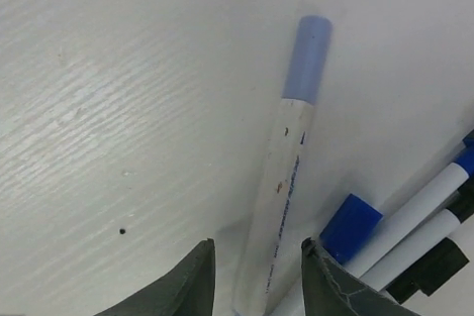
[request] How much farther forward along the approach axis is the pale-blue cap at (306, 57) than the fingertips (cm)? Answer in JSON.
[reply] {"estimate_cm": 5.3}
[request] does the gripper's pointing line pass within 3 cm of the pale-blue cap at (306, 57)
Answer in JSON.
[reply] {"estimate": false}
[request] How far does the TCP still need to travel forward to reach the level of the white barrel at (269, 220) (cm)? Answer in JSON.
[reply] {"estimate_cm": 1.3}
